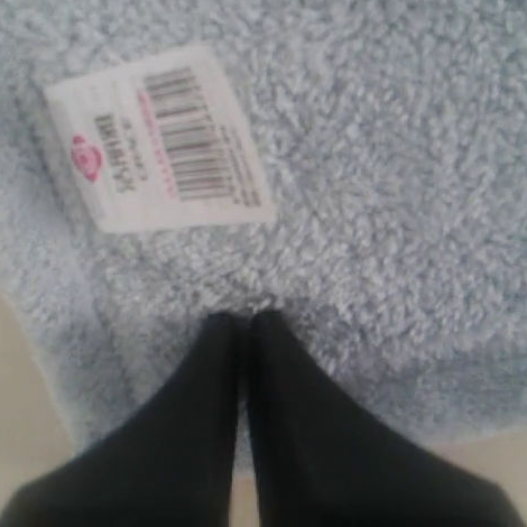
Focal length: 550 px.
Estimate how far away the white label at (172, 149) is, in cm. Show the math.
Actual span ≈ 3.9 cm
Edge pixels: (77, 179), (247, 126)
Span in the image = √((247 - 77)² + (179 - 126)²) = 178 px
Depth = focal length · actual span / span in the image = 550 · 3.9 / 178 = 12.1 cm
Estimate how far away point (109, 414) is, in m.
0.135
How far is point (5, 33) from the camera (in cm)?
10.9
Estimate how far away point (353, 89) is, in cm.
10.3
